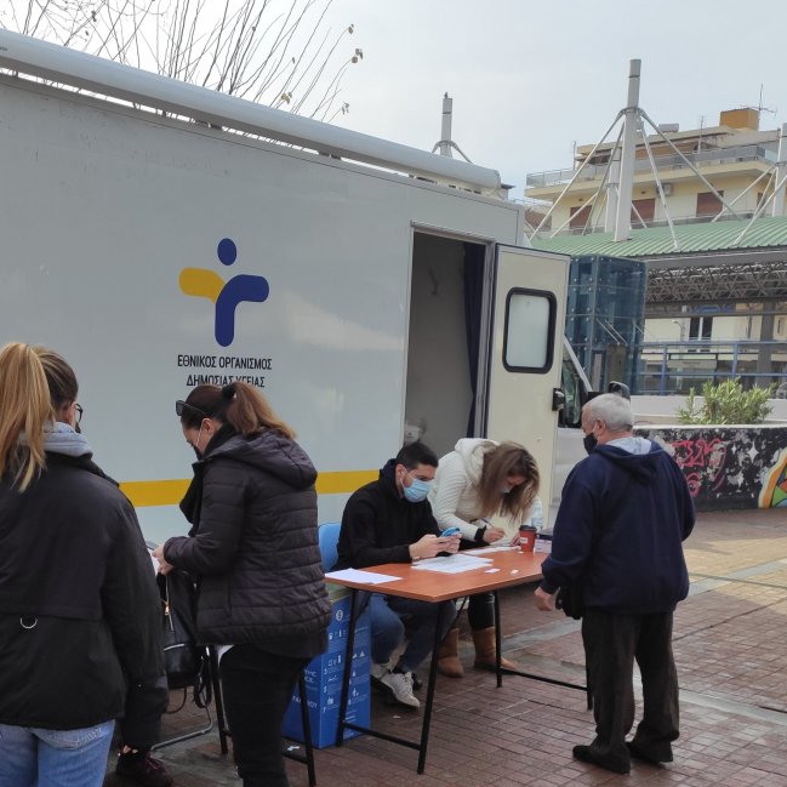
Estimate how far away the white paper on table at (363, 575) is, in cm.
493.8
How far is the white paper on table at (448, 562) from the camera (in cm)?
534.8
